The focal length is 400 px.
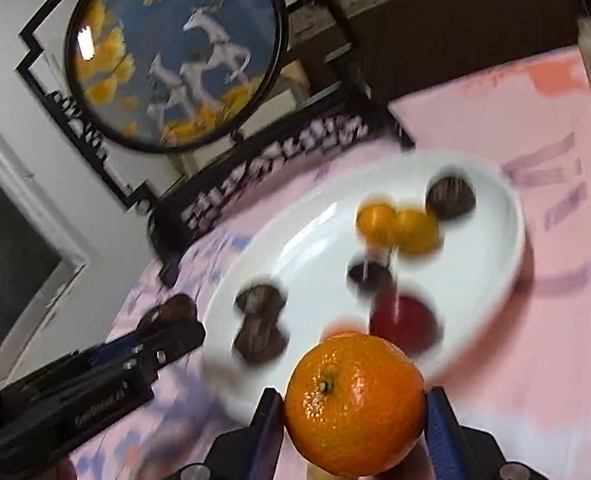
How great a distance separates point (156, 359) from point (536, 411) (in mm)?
191

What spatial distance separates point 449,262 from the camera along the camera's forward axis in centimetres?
25.7

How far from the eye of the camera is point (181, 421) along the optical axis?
302 mm

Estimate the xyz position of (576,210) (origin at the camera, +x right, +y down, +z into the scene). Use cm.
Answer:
(18.7, -2.6, 22.4)

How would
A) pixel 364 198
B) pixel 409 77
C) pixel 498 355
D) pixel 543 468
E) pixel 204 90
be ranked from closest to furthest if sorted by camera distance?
pixel 543 468 → pixel 498 355 → pixel 364 198 → pixel 204 90 → pixel 409 77

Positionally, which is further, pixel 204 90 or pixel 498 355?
pixel 204 90

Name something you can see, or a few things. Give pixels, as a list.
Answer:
- plate (505,236)

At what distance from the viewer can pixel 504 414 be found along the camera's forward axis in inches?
6.24

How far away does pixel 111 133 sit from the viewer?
51.3 cm

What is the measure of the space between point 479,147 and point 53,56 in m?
1.555

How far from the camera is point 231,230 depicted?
1.802 feet

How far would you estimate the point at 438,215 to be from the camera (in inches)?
11.04

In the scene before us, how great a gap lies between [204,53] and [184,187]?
0.630 feet

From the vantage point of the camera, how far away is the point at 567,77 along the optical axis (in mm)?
381

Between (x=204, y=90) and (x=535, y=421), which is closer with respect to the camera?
(x=535, y=421)

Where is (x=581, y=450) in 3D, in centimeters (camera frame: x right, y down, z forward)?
(11.9, 8.7, 12.0)

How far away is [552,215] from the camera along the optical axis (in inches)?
9.22

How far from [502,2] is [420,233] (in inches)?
37.75
